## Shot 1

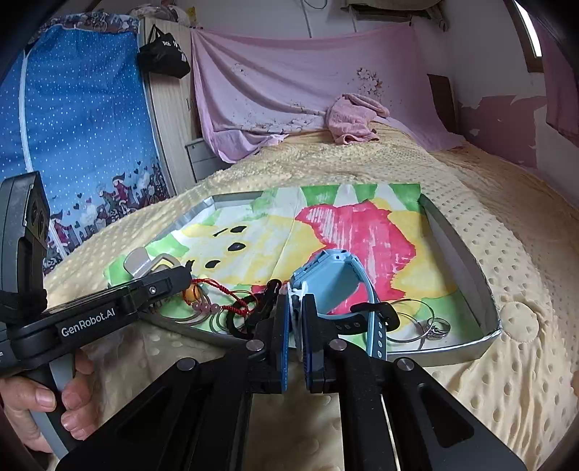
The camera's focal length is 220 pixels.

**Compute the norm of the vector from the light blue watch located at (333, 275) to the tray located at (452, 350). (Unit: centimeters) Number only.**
9.4

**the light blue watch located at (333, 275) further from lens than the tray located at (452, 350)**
Yes

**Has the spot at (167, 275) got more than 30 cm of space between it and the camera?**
No

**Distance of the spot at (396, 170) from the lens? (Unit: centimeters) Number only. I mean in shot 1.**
47.3

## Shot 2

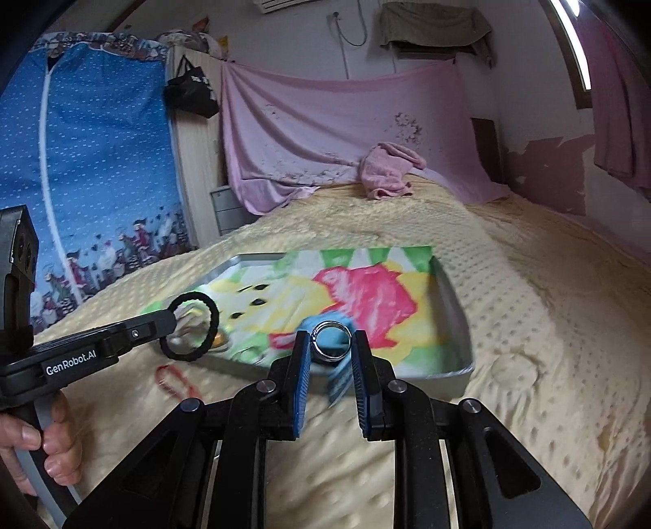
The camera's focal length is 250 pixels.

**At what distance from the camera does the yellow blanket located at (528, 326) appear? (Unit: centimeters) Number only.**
21.6

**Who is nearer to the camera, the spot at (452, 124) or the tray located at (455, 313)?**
tray located at (455, 313)

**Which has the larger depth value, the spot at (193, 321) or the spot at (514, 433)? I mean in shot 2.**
spot at (193, 321)

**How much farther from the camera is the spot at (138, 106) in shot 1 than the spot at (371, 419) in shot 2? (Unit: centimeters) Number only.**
72.8

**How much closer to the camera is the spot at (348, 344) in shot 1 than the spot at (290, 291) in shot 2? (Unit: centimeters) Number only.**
28.2

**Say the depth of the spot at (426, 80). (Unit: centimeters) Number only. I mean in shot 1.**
102.1

